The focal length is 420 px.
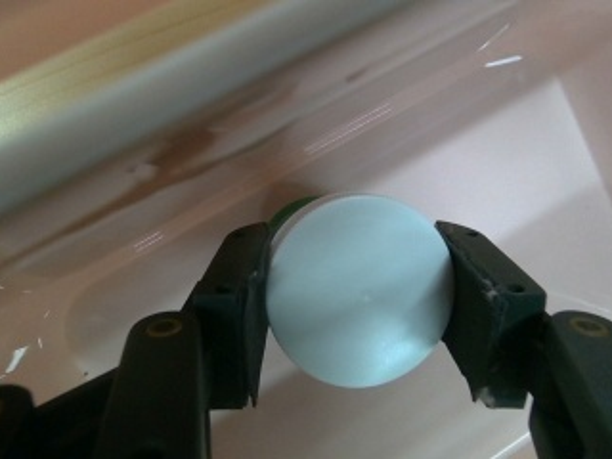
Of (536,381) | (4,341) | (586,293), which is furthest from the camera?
(586,293)

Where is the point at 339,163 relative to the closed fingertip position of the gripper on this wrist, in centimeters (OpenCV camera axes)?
(0.1, -3.1, 3.3)

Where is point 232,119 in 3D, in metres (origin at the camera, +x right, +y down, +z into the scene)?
(-0.024, -0.036, 0.138)

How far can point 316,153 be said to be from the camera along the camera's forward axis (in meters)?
0.144

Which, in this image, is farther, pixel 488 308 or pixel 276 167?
pixel 276 167

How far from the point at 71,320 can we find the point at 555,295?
0.595 ft

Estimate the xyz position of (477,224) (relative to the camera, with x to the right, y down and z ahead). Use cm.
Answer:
(6.6, -0.2, 15.8)

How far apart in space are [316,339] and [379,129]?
0.094 metres

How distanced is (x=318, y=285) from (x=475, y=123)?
0.111 metres

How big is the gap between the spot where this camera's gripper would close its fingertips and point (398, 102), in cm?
6.7

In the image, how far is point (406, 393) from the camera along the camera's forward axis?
6.26 inches

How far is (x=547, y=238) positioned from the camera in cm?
16.3

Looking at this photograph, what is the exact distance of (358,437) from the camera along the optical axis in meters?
0.157

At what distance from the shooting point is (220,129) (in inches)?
5.41

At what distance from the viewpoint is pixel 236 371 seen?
2.84 inches

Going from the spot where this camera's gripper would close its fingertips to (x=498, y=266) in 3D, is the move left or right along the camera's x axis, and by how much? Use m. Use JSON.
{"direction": "right", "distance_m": 0.025}

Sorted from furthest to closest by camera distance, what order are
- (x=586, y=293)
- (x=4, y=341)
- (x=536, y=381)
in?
1. (x=586, y=293)
2. (x=4, y=341)
3. (x=536, y=381)

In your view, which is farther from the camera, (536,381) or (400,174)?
(400,174)

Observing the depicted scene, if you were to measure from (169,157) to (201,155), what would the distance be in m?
0.010

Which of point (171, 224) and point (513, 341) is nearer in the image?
point (513, 341)

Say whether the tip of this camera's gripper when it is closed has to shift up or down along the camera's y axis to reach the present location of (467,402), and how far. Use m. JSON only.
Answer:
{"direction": "down", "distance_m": 0.062}

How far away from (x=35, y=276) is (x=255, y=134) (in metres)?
0.086

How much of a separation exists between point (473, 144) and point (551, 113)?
3.6 centimetres

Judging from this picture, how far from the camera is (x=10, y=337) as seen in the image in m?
0.137

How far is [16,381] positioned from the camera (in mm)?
138

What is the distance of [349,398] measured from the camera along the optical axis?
6.10 inches

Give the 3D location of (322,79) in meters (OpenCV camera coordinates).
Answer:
(0.006, -0.051, 0.141)
